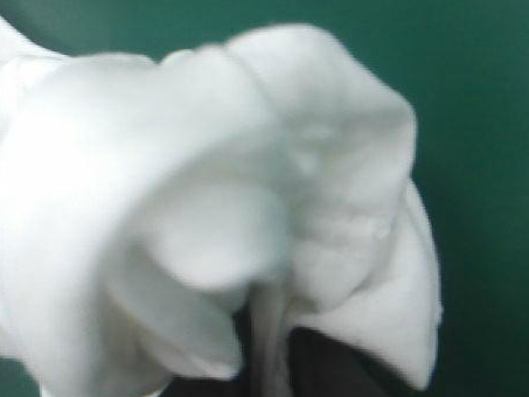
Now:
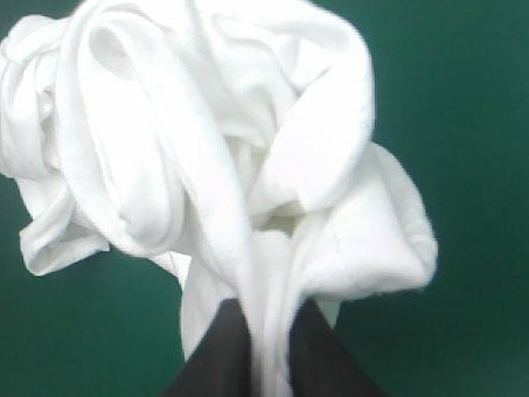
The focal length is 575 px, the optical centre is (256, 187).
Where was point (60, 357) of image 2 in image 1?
out of view
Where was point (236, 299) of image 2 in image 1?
moved
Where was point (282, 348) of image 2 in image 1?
moved
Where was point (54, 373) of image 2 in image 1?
out of view
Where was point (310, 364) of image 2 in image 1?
on the gripper
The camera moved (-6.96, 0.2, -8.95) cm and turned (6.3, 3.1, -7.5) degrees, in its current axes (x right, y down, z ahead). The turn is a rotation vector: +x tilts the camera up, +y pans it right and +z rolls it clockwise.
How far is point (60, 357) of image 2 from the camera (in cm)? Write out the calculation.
Same point in image 1: out of view, so can't triangulate
Estimated depth ≈ 39.3 cm
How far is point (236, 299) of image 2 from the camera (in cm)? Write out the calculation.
Same point in image 1: it moved, so can't triangulate
Estimated depth ≈ 11.8 cm
